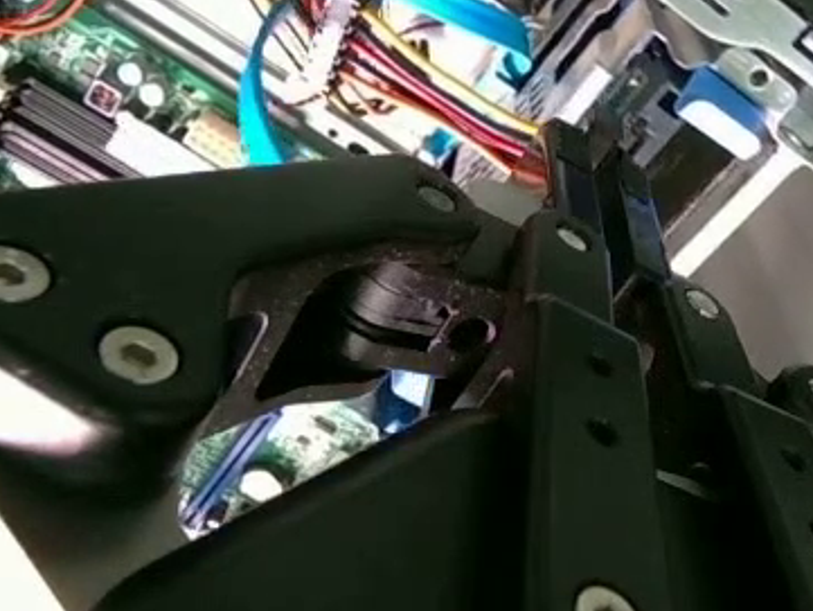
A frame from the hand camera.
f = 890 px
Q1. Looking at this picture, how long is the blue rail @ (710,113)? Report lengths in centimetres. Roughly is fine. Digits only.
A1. 2

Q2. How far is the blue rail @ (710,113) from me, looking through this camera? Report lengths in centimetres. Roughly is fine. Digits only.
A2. 17

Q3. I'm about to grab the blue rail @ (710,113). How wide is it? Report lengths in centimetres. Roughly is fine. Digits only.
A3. 1

